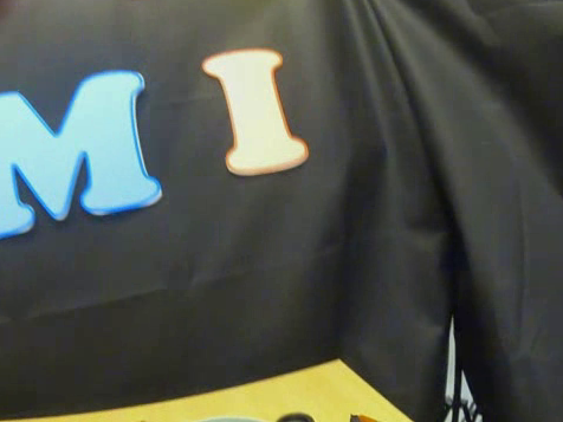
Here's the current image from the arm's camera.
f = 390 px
For my depth test, please say which of the point at 314,19 and the point at 18,311 is the farther object. Answer in a sentence. Given the point at 314,19 and the point at 18,311, the farther one from the lens is the point at 314,19.
camera distance: the point at 159,176 less than the point at 327,125? Yes.
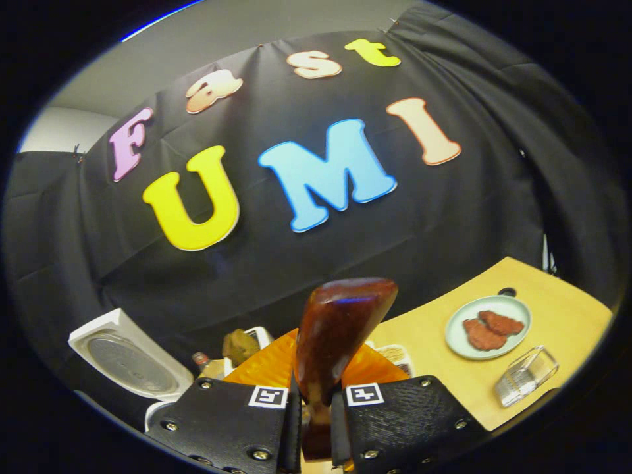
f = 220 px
For my depth test, please say which of the point at 271,326 and the point at 272,362 is the farther object. Answer in a sentence. Given the point at 271,326 and the point at 272,362, the farther one from the lens is the point at 271,326.
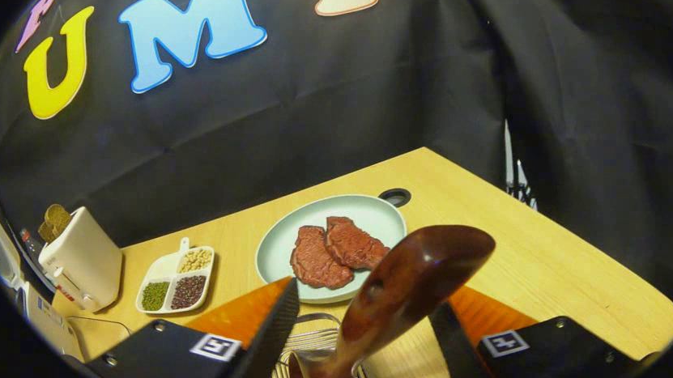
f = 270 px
For my depth test, please say which of the point at 477,73 and the point at 308,277 is the farther object. Answer in a sentence. Given the point at 477,73 and the point at 308,277, the farther one from the lens is the point at 477,73.
